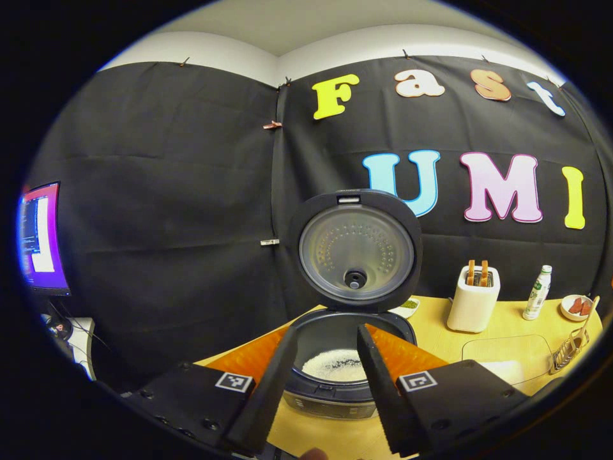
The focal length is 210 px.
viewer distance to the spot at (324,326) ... 14.8 inches
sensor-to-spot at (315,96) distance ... 36.0 inches
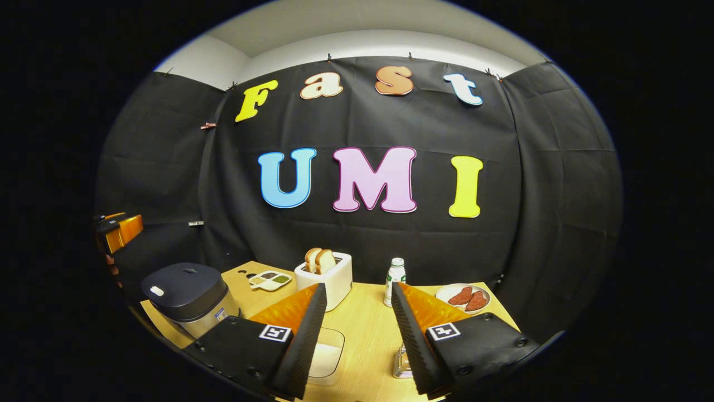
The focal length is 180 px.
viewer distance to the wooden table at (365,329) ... 16.0 inches
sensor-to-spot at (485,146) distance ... 27.4 inches
